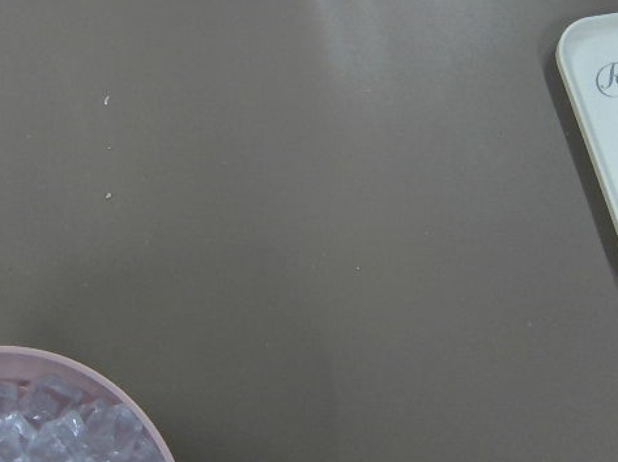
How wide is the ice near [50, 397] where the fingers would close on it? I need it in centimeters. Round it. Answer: Best guess: 3 centimeters.
